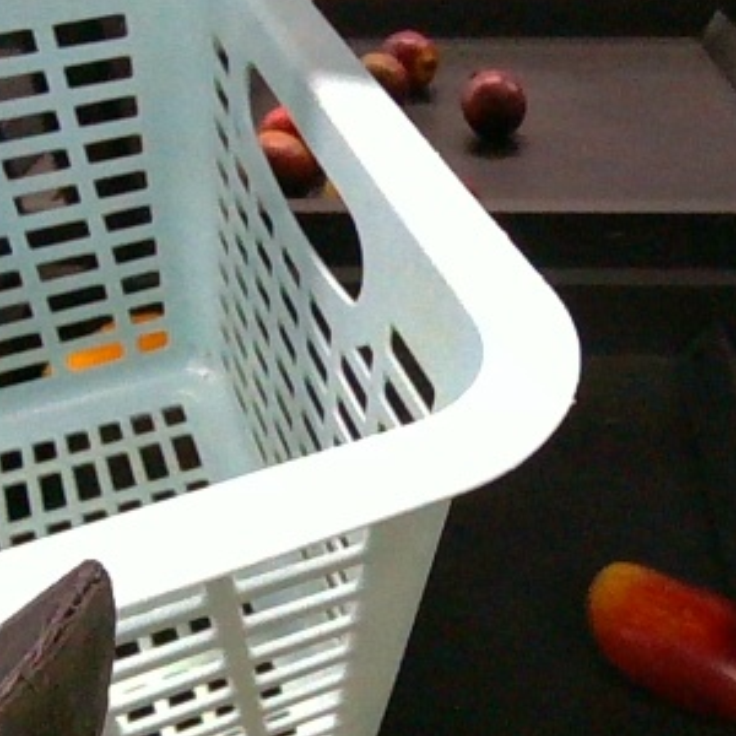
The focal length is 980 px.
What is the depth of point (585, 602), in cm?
59.7
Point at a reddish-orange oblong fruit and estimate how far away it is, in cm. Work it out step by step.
Pixel: (685, 639)
Endpoints: (666, 697), (706, 589)
Size in the image = sqrt((706 - 666)**2 + (697 - 589)**2) = 115 px
Real size ~ 6.8 cm
Depth = focal length * real size / size in the image = 980 * 6.8 / 115 = 57.9 cm
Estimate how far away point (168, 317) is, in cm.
42.8
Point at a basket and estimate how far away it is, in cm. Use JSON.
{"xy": [388, 349], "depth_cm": 23.8}
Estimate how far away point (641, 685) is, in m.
0.551
